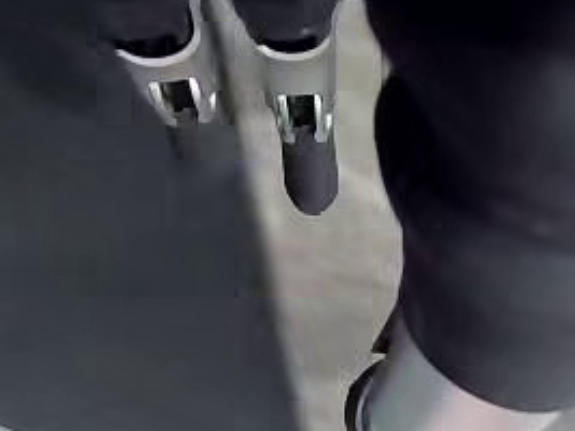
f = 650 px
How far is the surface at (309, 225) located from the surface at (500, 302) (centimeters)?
approximately 9.6 cm
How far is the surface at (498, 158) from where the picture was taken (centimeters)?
approximately 6.3 cm
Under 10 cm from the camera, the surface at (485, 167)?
yes
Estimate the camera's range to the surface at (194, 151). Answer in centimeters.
approximately 16.6 cm
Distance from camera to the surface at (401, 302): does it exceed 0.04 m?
yes
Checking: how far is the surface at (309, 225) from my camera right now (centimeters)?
approximately 16.7 cm
